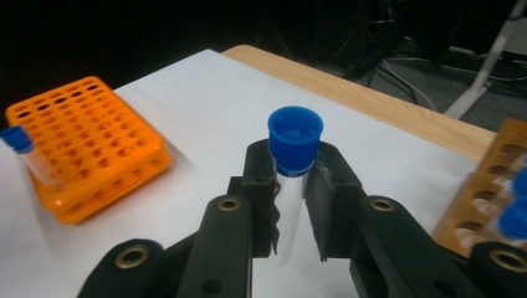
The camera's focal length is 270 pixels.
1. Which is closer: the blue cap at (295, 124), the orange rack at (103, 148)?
blue cap
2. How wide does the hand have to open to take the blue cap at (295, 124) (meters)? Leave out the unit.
0.012
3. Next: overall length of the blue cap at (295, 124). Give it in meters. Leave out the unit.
0.019
